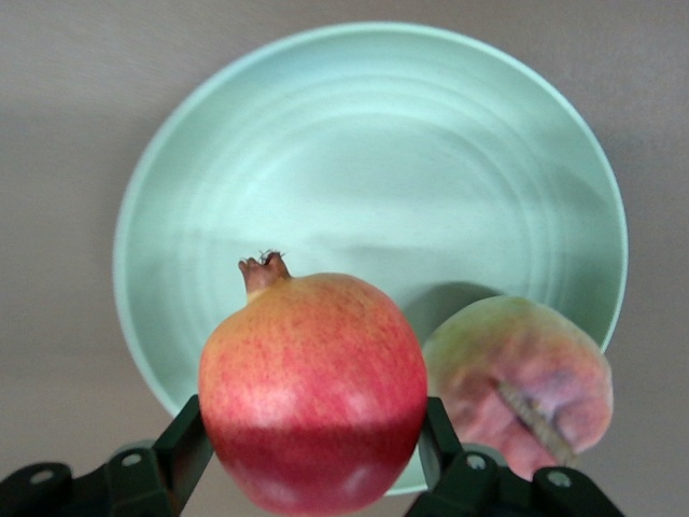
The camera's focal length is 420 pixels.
How far off is the peach @ x=526, y=372 from whoever took this picture? Tell me briefly. -> About 16.2 centimeters from the camera.
Which is farther out, pixel x=528, y=110 or the round red-yellow fruit @ x=311, y=388? Tell me briefly. -> Pixel x=528, y=110 is the more distant one.
I need the actual distance from the peach @ x=526, y=372 to pixel x=528, y=110, not the on-screen one. Tell me briefly. -> Somewhere around 11.0 centimeters.
Which one is more in the foreground, pixel x=108, y=325 or pixel x=193, y=108? Tell me briefly. -> pixel x=193, y=108
From the camera, how far is pixel x=459, y=316? Tell me briefly. -> About 19.7 centimeters.
What's the distance to pixel x=177, y=88 from the camera position? Tell me briefly. -> I'd say 18.1 centimeters.
is pixel x=265, y=199 more distant from the lens than pixel x=573, y=424
Reply YES or NO. -> YES.
